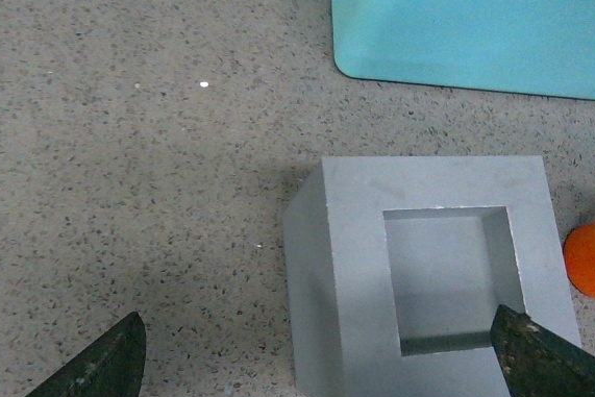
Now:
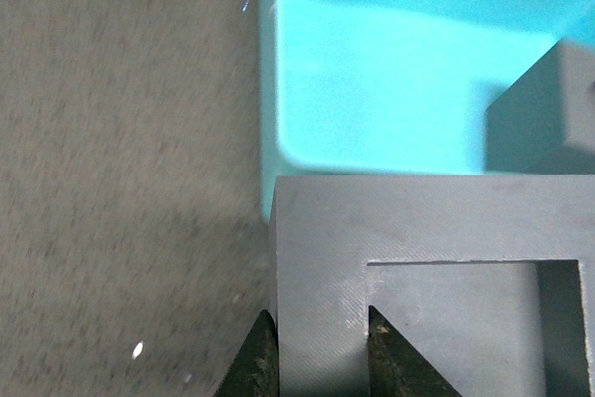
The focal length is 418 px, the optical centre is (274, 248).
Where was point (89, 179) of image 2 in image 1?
[129, 16]
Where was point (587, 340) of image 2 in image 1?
moved
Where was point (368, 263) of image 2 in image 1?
moved
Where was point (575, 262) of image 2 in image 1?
moved
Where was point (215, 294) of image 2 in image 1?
[284, 150]
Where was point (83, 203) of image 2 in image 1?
[126, 44]
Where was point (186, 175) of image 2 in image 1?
[242, 15]
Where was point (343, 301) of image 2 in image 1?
moved
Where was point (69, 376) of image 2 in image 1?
[125, 236]
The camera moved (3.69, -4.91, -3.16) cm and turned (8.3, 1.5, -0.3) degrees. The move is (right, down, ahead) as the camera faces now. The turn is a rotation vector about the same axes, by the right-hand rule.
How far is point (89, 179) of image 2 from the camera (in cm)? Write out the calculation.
Same point in image 1: (129, 16)
Lens distortion: small
With the camera's turn undone = (129, 16) rotated by (-8.3, -1.5, 0.3) degrees = (128, 87)
Disparity in y = 87 - 179 = -92 px
Pixels from centre = 87 - 248 = -161 px
Depth = (focal length * move down - pixels from centre * move ahead) / disparity = (418 * (-4.91) - (-161) * (-3.16)) / (-92) = (-2052.38 - 508.76) / (-92) = -2561.14 / (-92) = 27.8 cm
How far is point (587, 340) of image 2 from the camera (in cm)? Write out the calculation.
Same point in image 1: it moved, so can't triangulate
Depth by eye: about 9.5 cm
